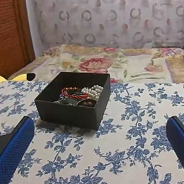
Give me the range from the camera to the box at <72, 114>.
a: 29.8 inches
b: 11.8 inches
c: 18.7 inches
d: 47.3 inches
b: 11.8 inches
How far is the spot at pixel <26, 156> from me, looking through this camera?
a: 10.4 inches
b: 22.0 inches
a: 10.4 inches
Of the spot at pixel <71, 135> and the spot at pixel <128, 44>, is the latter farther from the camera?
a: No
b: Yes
b: Yes
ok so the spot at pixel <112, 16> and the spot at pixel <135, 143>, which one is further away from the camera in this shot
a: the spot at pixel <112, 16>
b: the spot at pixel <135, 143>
a: the spot at pixel <112, 16>
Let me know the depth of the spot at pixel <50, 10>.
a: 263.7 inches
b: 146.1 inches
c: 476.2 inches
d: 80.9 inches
d: 80.9 inches
